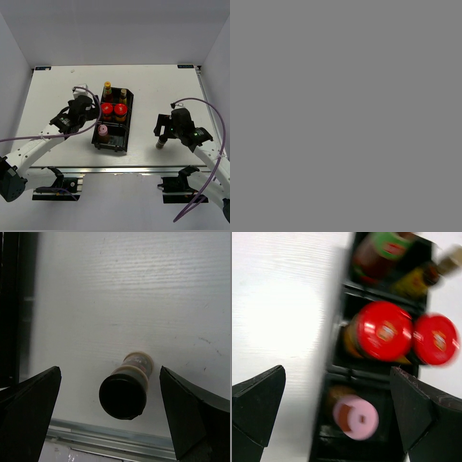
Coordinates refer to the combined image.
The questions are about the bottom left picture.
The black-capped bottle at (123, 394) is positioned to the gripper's right.
